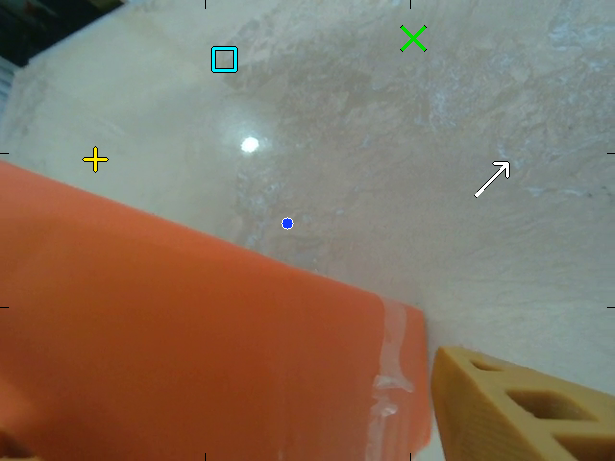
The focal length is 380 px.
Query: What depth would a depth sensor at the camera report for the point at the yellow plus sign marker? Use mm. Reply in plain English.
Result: Roughly 427mm.
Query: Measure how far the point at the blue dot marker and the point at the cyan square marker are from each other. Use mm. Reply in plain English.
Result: About 194mm, straight-line.
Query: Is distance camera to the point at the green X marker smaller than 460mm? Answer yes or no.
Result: yes
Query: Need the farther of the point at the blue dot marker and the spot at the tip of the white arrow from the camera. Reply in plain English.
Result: The point at the blue dot marker sits farther back.
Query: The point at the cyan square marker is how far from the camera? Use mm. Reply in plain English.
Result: Approximately 364mm.
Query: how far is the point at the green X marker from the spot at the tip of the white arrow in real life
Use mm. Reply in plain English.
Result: I get 118mm.
